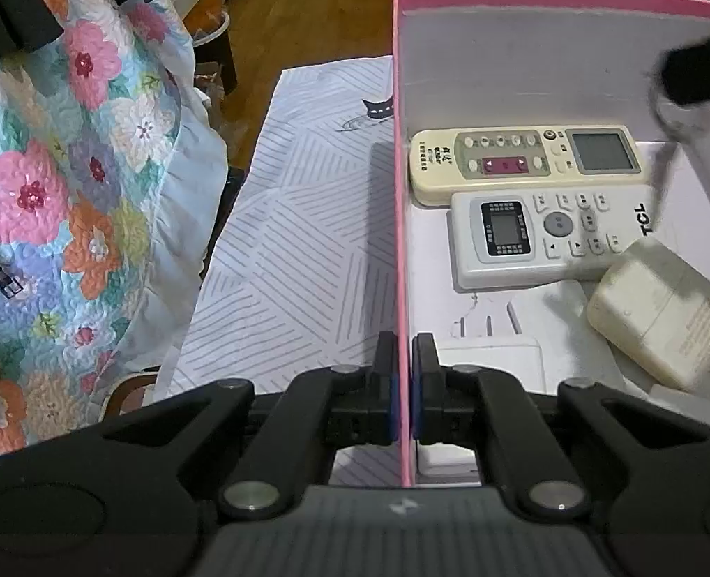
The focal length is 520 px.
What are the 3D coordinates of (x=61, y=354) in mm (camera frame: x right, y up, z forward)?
(-513, -128, 803)

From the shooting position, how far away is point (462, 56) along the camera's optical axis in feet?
0.858

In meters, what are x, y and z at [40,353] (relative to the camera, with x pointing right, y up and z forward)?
(-0.527, -0.123, 0.758)

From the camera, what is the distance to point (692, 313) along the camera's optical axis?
0.678 feet

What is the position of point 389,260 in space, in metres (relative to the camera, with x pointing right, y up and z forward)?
(0.018, 0.015, 0.274)

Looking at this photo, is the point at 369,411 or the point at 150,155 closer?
the point at 369,411

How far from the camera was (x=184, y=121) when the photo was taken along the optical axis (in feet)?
3.425

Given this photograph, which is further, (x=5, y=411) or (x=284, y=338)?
(x=5, y=411)

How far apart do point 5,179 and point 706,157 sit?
787mm

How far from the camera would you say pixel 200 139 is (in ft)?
3.563

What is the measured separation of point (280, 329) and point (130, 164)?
0.843 meters

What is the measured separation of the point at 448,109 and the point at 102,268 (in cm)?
72.8

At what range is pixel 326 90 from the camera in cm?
35.8

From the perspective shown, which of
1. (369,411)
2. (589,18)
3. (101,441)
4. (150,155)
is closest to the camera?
(101,441)

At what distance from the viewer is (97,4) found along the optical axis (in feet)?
2.545

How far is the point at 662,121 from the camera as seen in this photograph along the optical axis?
0.937 feet

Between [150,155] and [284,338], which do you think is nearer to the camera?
[284,338]

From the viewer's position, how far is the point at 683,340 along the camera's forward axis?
202 mm

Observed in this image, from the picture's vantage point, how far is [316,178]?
1.022 feet

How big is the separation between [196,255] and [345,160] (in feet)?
2.870

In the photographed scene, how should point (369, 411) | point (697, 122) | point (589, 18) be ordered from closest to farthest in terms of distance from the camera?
point (369, 411), point (589, 18), point (697, 122)

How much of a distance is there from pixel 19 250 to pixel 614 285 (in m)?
0.758

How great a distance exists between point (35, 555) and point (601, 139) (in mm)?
327
